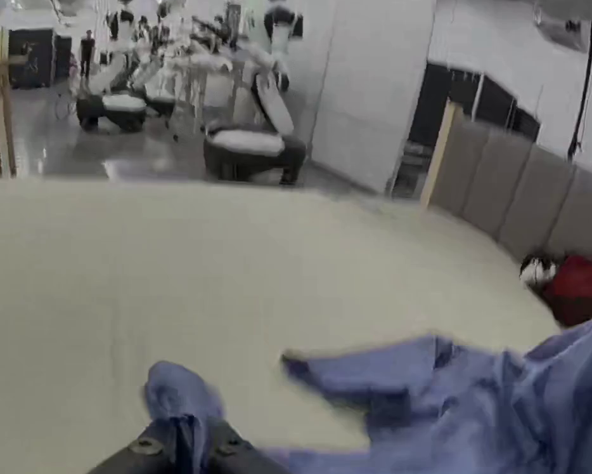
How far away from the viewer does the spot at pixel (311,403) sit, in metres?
0.355 metres, roughly.
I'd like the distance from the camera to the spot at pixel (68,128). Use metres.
I'd say 3.142 metres.
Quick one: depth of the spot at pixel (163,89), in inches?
Around 168.6 inches.
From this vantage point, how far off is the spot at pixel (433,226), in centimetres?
It's roughly 109.6 centimetres from the lens.
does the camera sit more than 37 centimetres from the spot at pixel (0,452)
No
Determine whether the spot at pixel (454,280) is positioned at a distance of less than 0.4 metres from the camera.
No
